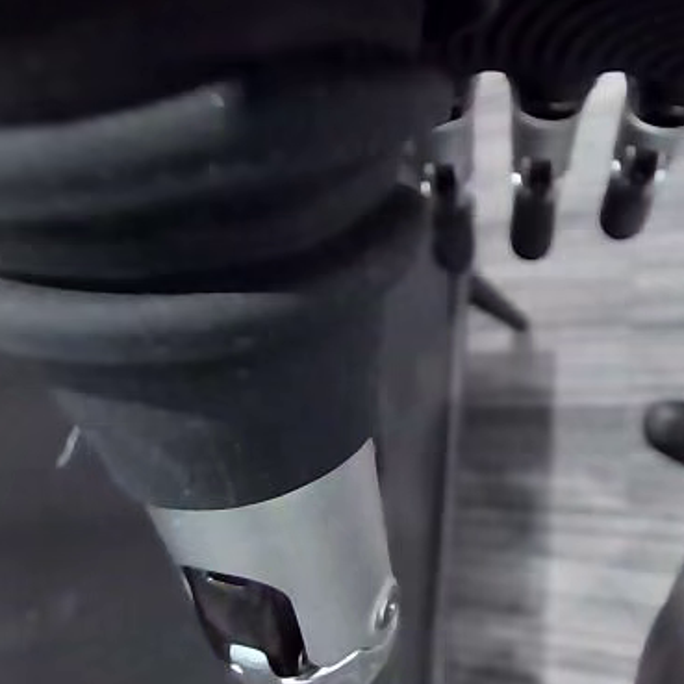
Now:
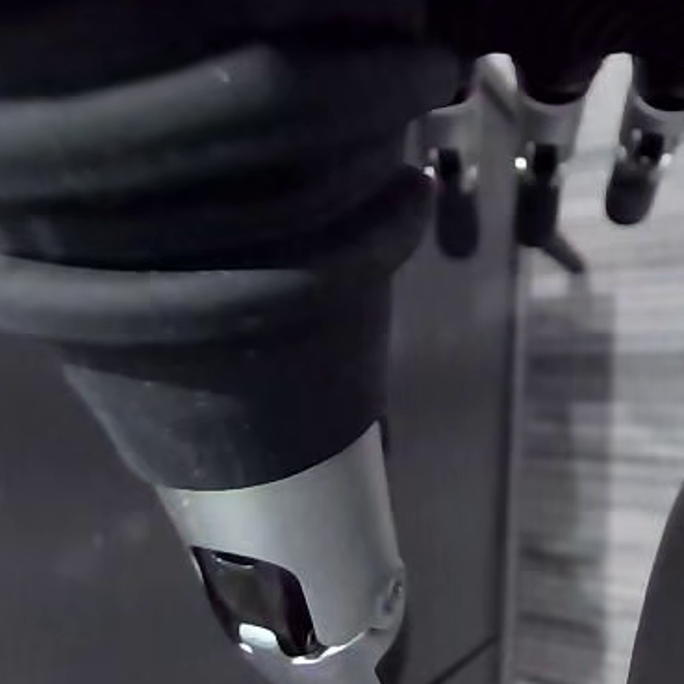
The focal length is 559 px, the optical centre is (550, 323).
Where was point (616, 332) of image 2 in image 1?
[556, 387]
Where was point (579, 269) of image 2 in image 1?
[521, 326]
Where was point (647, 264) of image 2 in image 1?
[585, 323]
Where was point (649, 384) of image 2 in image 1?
[586, 437]
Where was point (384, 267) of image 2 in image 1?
on the gripper
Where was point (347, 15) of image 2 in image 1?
on the gripper
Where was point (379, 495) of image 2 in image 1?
on the gripper
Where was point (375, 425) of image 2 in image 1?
on the gripper
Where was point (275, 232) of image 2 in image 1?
on the gripper
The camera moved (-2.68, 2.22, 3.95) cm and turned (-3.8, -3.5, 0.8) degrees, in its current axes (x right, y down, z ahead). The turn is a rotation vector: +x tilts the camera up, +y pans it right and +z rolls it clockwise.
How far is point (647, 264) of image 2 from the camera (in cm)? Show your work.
Same point in image 1: (585, 323)
Lens distortion: small
With the camera's turn undone = (585, 323) rotated by (3.8, 3.5, -0.8) degrees = (619, 285)
Shift in x = 619 - 647 = -28 px
Pixels from centre = 619 - 550 = 69 px
Depth = (focal length · move right - pixels from centre · move ahead) / shift = (559 · (-2.68) - 69 · 3.95) / (-28) = (-1498.12 - 272.55) / (-28) = -1770.67 / (-28) = 63.2 cm
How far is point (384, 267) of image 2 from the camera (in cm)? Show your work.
Same point in image 1: it moves with the camera, so can't triangulate
Depth by eye ≈ 6.5 cm
